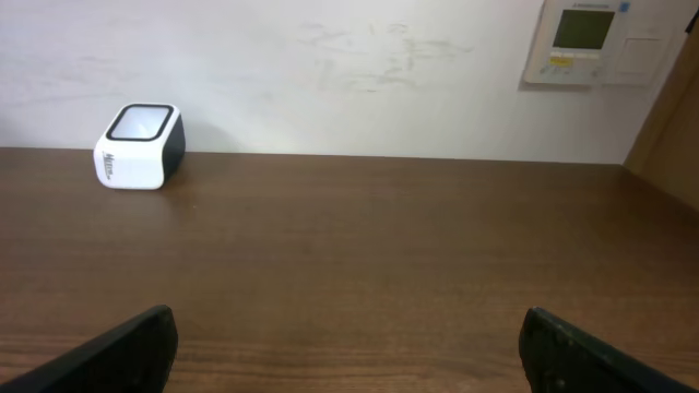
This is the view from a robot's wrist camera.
depth to the beige wall panel at pixel <592, 40>: 21.4in
camera-nearest of the scanner at pixel <139, 146> and the spot at <434, 175>: The scanner at pixel <139, 146>
the scanner at pixel <139, 146> → the beige wall panel at pixel <592, 40> length: 27.0in
closer to viewer the spot at <460, 130> vs the spot at <376, 237>: The spot at <376, 237>
the spot at <622, 119> depth from viewpoint: 24.3in
the spot at <192, 206> distance from lens: 18.2in
the spot at <453, 306> or the spot at <551, 246> farther away: The spot at <551, 246>
